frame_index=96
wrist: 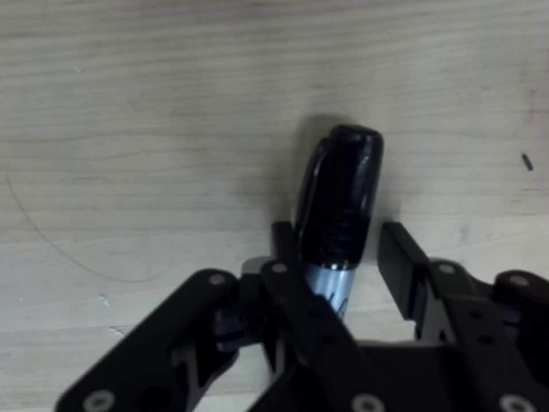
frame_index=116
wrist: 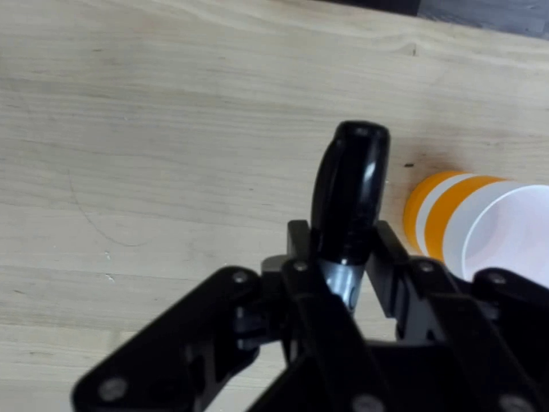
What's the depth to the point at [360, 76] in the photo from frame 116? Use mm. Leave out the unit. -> 279
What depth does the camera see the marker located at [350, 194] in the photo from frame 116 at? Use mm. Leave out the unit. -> 145
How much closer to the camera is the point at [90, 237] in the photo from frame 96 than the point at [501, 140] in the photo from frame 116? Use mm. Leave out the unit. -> 137
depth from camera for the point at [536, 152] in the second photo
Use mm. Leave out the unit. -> 307
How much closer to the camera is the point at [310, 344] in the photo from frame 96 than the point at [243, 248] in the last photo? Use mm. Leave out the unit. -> 207
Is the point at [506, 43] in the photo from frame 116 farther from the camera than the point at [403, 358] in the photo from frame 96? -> Yes.
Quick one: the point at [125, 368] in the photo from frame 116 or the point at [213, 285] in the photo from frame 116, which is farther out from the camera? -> point at [213, 285] in the photo from frame 116
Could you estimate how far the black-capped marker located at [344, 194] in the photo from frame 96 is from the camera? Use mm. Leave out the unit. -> 145
